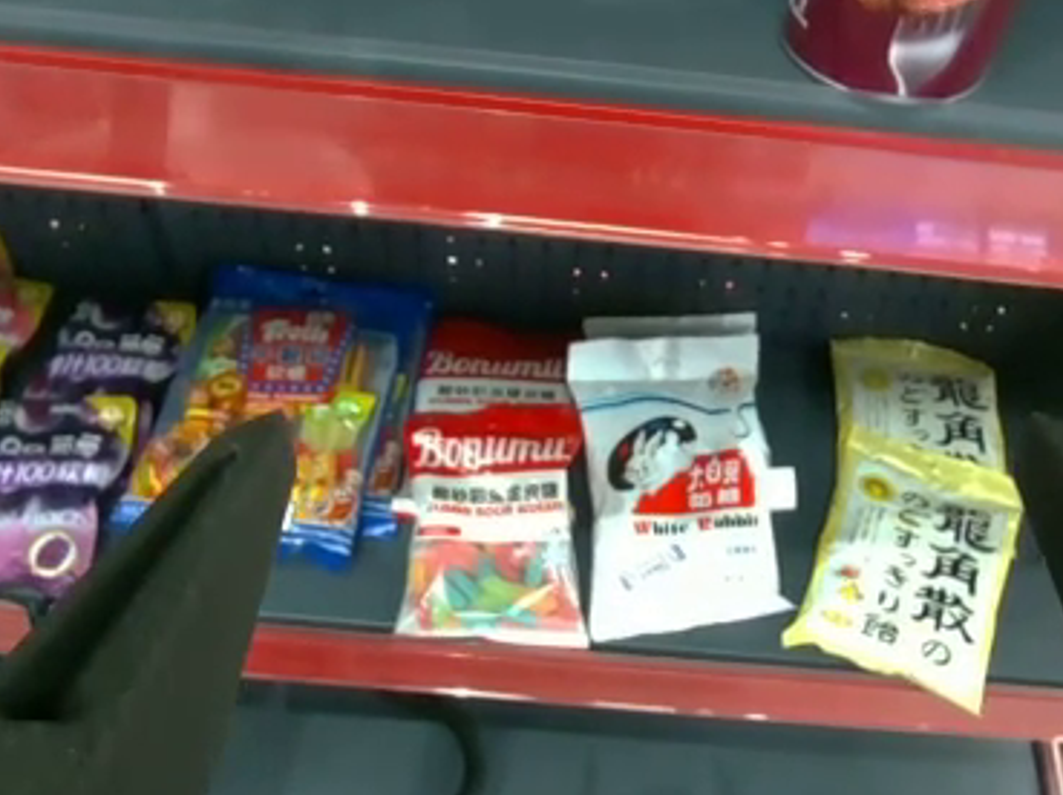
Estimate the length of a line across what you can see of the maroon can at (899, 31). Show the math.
Physical span ≈ 6.2 cm
Edge pixels: (785, 31), (1003, 31)
Apparent span = 1003 − 785 = 218 px
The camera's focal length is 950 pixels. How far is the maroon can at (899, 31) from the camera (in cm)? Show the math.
Depth = focal length × physical span ÷ apparent span = 950 × 6.2 ÷ 218 = 27.0 cm
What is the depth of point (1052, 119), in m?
0.284
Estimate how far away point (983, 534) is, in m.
0.679
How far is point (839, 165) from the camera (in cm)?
28.0
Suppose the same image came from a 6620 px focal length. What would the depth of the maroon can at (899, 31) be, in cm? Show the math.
Depth = focal length × physical span ÷ apparent span = 6620 × 6.2 ÷ 218 = 188.3 cm
